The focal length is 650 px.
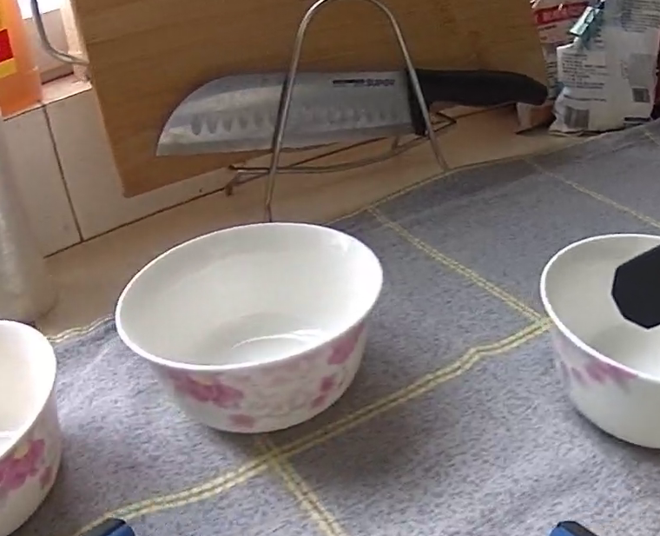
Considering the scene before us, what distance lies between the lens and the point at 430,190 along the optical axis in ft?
1.50

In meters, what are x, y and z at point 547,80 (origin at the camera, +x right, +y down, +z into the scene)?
(0.181, -0.164, 0.516)

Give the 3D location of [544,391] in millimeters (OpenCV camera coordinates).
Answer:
(95, 53, 273)

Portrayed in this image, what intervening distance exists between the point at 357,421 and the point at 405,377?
0.03 meters

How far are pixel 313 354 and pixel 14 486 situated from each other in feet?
0.40

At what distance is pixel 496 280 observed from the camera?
0.35m

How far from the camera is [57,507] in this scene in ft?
0.77

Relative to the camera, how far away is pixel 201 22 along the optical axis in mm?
379

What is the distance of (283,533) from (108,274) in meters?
0.24

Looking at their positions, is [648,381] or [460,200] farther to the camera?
[460,200]

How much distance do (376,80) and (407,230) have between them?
0.10m

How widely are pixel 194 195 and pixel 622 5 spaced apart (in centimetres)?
41.0

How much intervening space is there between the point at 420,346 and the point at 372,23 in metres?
0.24

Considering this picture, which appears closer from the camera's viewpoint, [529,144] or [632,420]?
[632,420]

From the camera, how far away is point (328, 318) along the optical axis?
0.997 feet

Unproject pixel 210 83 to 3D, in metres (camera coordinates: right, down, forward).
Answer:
(-0.070, -0.111, 0.374)

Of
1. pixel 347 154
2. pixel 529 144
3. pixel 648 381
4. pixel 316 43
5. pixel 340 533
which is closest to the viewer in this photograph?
pixel 648 381

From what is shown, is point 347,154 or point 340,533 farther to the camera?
point 347,154

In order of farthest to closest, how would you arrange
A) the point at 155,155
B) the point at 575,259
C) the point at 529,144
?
the point at 529,144
the point at 155,155
the point at 575,259

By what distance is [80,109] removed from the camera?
0.42m

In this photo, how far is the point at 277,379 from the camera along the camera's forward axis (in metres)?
0.23

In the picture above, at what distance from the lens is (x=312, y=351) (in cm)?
22.9

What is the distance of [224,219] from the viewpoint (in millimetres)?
457
